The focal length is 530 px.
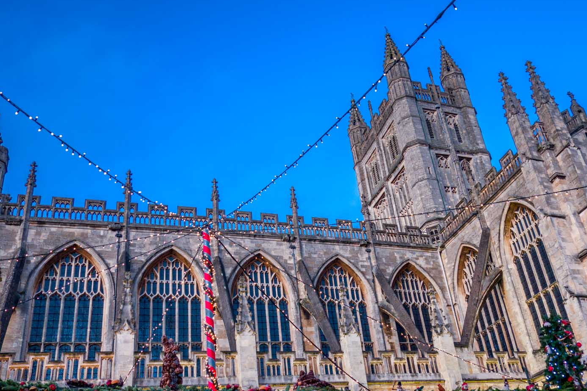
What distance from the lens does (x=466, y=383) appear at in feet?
44.8

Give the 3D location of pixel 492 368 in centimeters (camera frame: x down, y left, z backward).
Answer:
(608, -701, -1774)

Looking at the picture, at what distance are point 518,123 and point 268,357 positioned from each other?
13244mm

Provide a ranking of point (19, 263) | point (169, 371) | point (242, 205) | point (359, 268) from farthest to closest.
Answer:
point (359, 268) → point (19, 263) → point (242, 205) → point (169, 371)

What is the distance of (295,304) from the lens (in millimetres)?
21473

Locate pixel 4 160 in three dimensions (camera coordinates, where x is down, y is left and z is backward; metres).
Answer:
(-1.31, 11.22, -21.60)

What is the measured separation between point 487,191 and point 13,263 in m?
18.9

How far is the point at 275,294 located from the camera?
2186 centimetres

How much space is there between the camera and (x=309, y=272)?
74.1ft

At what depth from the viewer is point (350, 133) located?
43.0 metres

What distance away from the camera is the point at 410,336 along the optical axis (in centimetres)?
2046

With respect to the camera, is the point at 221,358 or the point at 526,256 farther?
the point at 526,256

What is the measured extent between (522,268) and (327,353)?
329 inches

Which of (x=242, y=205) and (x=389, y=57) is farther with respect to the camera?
(x=389, y=57)

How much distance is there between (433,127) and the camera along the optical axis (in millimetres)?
34345

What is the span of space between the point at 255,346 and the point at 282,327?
487cm

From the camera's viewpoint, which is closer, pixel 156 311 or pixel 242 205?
pixel 242 205

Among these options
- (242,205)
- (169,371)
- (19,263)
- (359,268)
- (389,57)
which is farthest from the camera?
(389,57)

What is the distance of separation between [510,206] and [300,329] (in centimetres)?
994

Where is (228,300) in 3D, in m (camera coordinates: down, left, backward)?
(4.00, 2.42, -19.91)

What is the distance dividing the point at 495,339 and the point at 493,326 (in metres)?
0.52

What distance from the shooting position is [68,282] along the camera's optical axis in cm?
1999

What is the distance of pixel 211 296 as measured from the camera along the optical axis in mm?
10806
